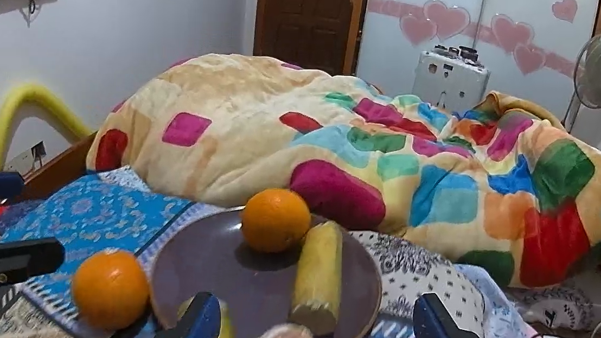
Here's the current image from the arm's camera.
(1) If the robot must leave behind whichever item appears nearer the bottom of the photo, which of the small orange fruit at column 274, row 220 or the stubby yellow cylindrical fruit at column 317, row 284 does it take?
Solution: The small orange fruit
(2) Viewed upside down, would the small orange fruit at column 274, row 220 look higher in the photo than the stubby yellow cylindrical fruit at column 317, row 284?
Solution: No
